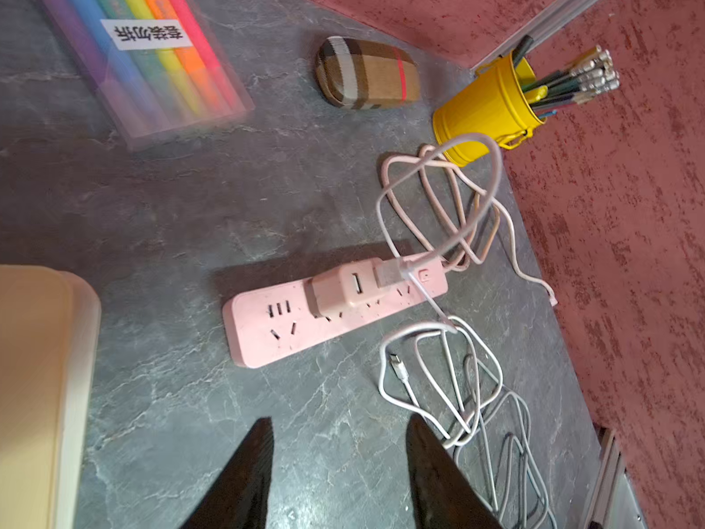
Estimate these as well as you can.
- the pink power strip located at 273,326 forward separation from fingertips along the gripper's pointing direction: 4 inches.
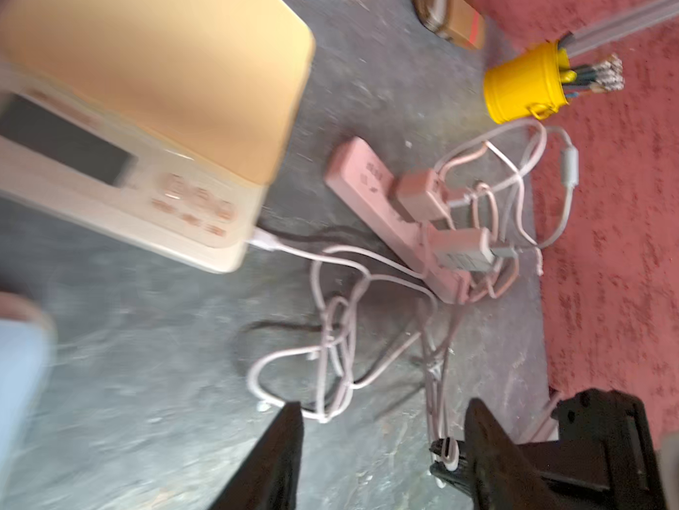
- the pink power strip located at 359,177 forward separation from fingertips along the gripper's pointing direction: 8 inches.
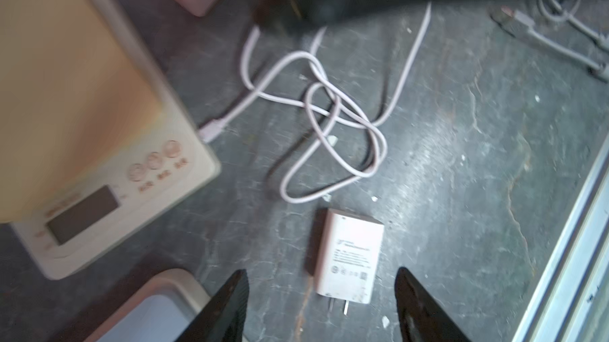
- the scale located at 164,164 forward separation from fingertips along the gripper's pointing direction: 3 inches.
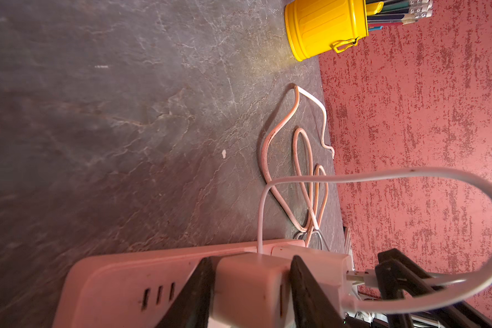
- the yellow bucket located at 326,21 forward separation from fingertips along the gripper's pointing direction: 11 inches.
